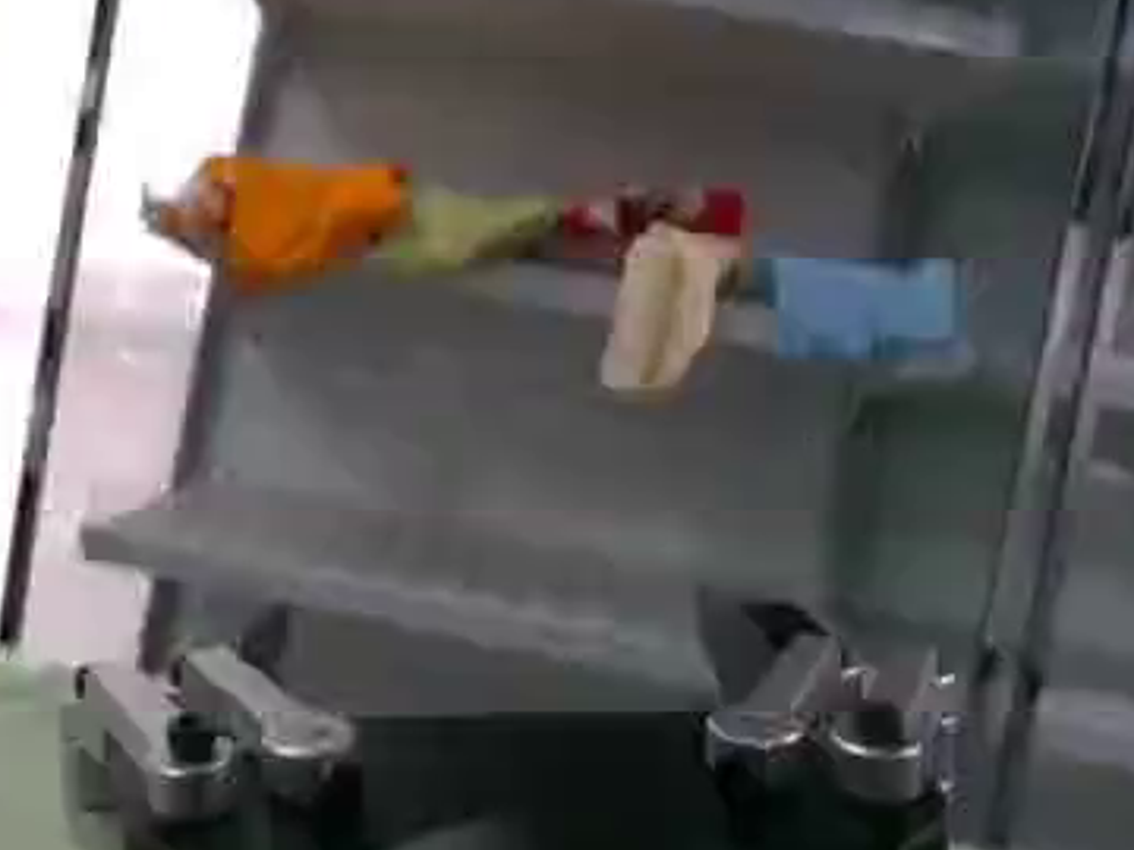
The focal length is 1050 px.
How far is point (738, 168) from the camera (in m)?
1.429
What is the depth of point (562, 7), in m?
1.239
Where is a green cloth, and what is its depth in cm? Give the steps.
Location: (467, 228)
Edge pixels: (395, 231), (546, 231)
Size in pixels = 546 − 395 = 151 px
Physical size ≈ 16.2 cm
Distance from the camera = focal length × physical size ÷ size in pixels = 1050 × 16.2 ÷ 151 = 112.6 cm
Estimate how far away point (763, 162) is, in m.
1.424
